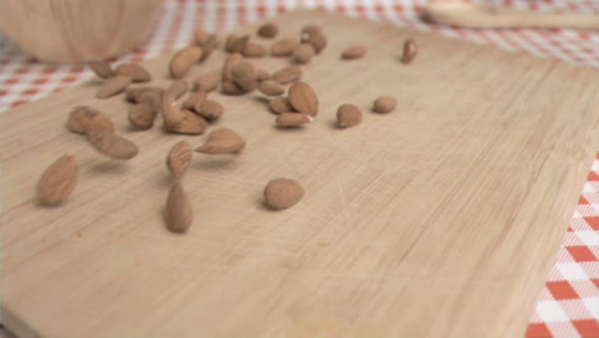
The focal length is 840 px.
The falling almond at [113, 145] has a depth from the camera of thirty-seven centimetres.
When the surface at [319, 80] and the surface at [266, 231] are compared by camera distance, the farther is the surface at [319, 80].
The picture puts the surface at [321, 124] at a depth of forty-one centimetres.
The distance between the camera and the almond at [178, 210] comes out to thirty-three centimetres.
Along the camera's viewing axis, the surface at [374, 218] is thirty-four centimetres out.
Measured point to point, the falling almond at [113, 145] and the almond at [178, 210] are six centimetres apart.
